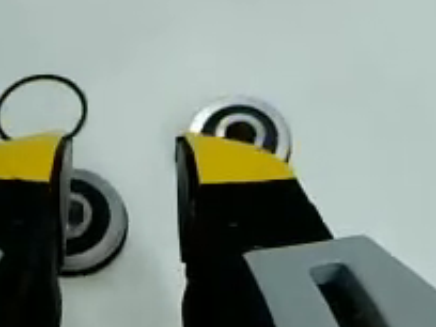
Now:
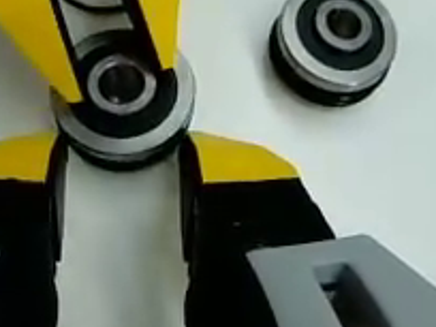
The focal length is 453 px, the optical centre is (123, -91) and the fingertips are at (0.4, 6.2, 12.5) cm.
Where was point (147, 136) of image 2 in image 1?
[92, 250]
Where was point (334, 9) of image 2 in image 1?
[232, 123]
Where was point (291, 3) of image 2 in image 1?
[197, 120]
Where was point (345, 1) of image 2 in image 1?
[241, 114]
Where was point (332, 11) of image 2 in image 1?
[230, 125]
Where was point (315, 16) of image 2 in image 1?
[216, 129]
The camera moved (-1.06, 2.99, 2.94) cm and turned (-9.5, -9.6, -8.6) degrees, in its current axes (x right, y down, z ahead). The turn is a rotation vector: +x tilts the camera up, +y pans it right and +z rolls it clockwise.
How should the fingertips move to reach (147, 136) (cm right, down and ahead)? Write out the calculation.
Same point in image 1: (92, 250)
Lens distortion: too large to triangulate
Estimated depth ≈ 11.1 cm
Right of the camera ≈ 0.6 cm
Down from the camera ≈ 6.1 cm
From the fingertips = (right, down, depth) − fingertips = (0.6, 6.1, 11.1) − (0.4, 6.2, 12.5) = (0.2, -0.1, -1.4) cm
Between the fingers? yes
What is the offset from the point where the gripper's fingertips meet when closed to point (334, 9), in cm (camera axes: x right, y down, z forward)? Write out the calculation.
Same point in image 1: (232, 123)
Lens distortion: too large to triangulate
Estimated depth ≈ 13.2 cm
Right of the camera ≈ 6.8 cm
Down from the camera ≈ 3.2 cm
From the fingertips = (right, down, depth) − fingertips = (6.8, 3.2, 13.2) − (0.4, 6.2, 12.5) = (6.4, -3.0, 0.7) cm
Between the fingers? no
